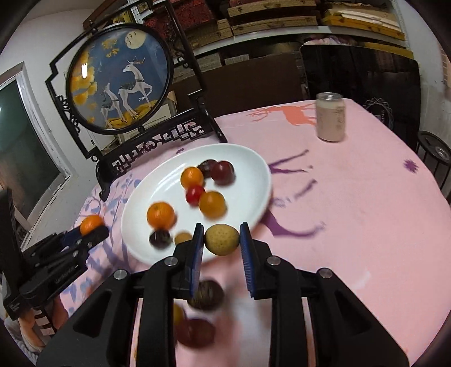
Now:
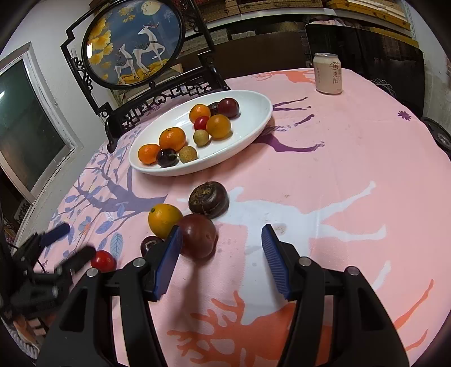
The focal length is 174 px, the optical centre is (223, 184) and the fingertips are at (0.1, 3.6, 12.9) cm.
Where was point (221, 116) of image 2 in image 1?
[215, 191]
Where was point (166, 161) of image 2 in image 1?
[160, 243]
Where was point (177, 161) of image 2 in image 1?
[171, 241]
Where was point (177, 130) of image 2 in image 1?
[165, 207]
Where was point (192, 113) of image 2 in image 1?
[183, 179]
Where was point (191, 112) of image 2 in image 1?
[182, 177]
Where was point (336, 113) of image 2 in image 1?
[339, 175]
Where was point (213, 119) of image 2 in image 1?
[206, 197]
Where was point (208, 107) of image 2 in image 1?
[200, 168]
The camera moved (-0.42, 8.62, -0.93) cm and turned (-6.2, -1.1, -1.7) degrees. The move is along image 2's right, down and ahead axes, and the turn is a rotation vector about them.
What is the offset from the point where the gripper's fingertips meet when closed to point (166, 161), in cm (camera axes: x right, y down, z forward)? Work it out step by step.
Match in image 1: (160, 243)
Lens distortion: too large to triangulate
Estimated depth ≈ 23.2 cm
Right of the camera ≈ -7.9 cm
Down from the camera ≈ -3.2 cm
Offset = (right, down, depth) - fingertips = (-7.9, -3.2, 23.2) - (0.1, 3.6, 12.9) = (-8.0, -6.8, 10.3) cm
Would the fingertips close on that exact spot? no
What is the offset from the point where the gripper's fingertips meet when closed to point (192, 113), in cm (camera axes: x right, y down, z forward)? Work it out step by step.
Match in image 1: (183, 179)
Lens distortion: too large to triangulate
Estimated depth ≈ 29.2 cm
Right of the camera ≈ -5.6 cm
Down from the camera ≈ -12.8 cm
Offset = (right, down, depth) - fingertips = (-5.6, -12.8, 29.2) - (0.1, 3.6, 12.9) = (-5.7, -16.4, 16.3) cm
Would the fingertips close on that exact spot? no
